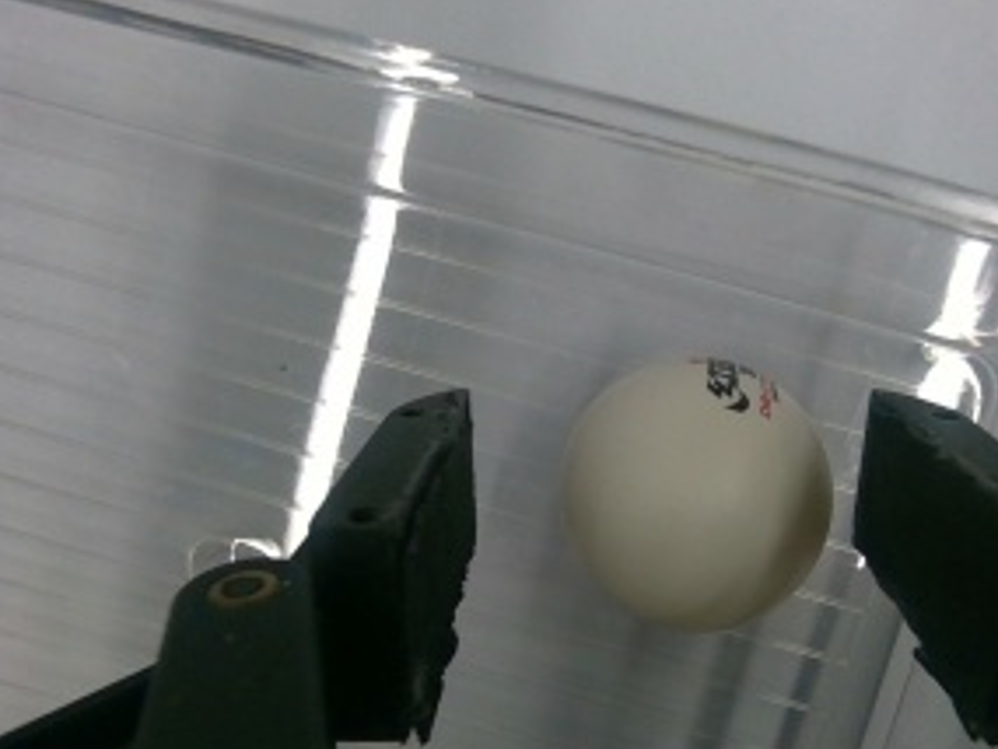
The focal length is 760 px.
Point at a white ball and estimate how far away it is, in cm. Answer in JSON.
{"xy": [698, 505], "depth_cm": 9.2}
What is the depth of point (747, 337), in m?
0.141
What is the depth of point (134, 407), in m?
0.150
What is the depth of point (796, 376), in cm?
14.1
